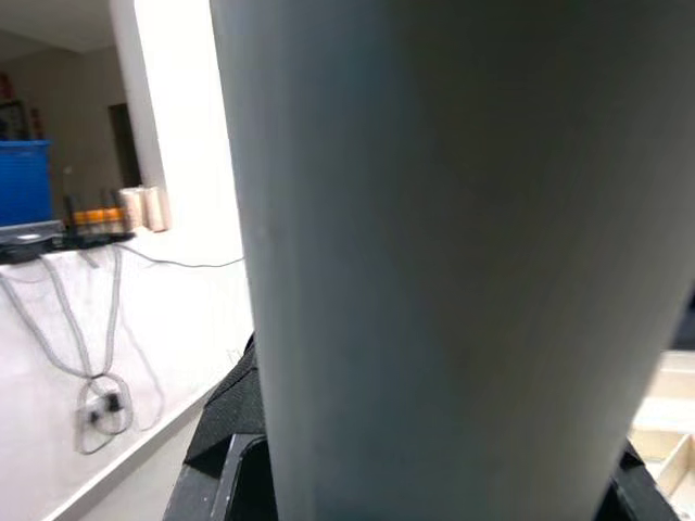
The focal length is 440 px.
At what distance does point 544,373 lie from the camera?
0.167ft

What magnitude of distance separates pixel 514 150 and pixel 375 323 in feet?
0.079

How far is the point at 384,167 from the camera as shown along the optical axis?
0.153 ft

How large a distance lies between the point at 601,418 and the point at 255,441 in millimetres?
49

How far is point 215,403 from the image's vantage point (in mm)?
80

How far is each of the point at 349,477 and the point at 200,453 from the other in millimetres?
25

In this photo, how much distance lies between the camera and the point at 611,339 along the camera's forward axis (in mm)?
51

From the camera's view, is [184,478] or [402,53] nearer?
[402,53]

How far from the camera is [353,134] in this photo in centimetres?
4.7

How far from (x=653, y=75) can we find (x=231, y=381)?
8.2 cm

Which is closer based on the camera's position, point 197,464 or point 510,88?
point 510,88

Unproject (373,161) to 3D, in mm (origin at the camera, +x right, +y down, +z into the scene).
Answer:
(2, -10, 47)

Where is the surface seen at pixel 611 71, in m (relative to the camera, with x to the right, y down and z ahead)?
(0.027, -0.019, 0.045)

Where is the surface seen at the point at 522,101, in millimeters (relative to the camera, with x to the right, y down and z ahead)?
(18, -16, 45)

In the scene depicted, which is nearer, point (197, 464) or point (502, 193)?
point (502, 193)

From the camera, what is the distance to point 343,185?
0.156 feet

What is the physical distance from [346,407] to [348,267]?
0.019 metres

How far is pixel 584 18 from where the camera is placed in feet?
0.145

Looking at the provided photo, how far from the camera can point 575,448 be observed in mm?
55

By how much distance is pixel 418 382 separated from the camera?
0.052 m
